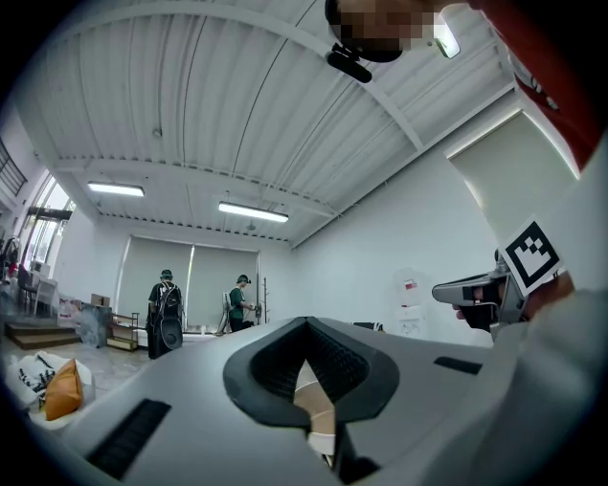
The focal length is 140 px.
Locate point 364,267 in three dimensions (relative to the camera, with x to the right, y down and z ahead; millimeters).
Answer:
(1033, 416, 2365)

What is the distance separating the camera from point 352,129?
1.535 m

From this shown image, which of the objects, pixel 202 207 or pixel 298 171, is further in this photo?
pixel 202 207

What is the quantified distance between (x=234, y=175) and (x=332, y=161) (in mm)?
1530

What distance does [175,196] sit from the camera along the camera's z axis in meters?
2.137

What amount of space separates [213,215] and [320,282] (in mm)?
2872

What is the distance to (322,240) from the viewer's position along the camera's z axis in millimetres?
3477

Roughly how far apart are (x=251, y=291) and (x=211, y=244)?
5.400 feet

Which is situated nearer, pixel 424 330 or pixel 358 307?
pixel 424 330

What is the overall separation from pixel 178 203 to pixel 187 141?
1515mm

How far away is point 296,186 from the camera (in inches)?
95.74

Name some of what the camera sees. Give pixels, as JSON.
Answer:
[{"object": "table", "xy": [312, 402]}]

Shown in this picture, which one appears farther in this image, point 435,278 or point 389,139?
point 389,139

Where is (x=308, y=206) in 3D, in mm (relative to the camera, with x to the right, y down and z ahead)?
(91, -702, 2709)

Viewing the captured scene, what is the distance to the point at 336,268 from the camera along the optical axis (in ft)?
9.602

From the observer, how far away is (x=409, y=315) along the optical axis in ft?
4.397

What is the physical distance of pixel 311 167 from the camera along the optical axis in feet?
6.891

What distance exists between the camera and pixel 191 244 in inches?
127.39
